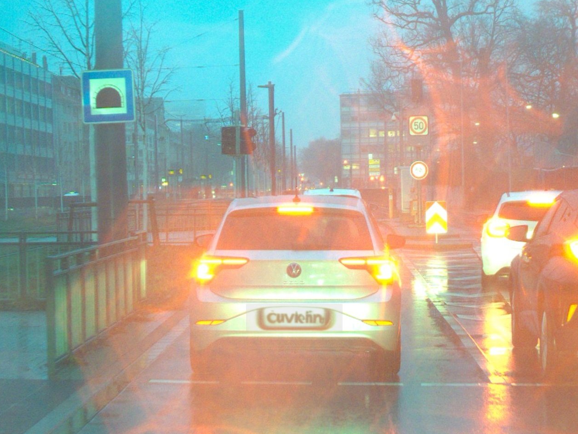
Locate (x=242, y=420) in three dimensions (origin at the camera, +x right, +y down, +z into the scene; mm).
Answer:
(-348, 1521, 11882)

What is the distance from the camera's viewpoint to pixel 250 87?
17911 mm

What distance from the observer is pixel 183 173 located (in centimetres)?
1804

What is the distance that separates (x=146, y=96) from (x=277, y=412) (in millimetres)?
6832

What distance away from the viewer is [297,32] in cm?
1799

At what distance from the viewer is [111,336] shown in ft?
49.3

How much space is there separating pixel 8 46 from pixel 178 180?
2.42 m

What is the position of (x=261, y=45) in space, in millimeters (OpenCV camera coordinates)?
(-314, -1930, 17929)

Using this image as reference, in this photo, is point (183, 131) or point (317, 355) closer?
point (317, 355)

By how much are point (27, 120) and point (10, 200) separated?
2.99 ft

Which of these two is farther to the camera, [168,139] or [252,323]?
[168,139]

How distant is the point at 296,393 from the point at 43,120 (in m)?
7.02

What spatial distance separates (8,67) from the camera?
17785 mm

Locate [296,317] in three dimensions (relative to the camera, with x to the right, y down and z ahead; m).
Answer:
(0.05, 0.76, 11.99)

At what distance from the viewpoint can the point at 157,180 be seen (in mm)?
17967

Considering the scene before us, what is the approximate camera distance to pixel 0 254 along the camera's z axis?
705 inches

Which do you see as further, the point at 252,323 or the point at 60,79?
the point at 60,79

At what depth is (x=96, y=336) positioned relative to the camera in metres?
14.3

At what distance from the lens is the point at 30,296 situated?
22084 millimetres

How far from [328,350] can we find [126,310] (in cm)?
476

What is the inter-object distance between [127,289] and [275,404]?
15.3 feet
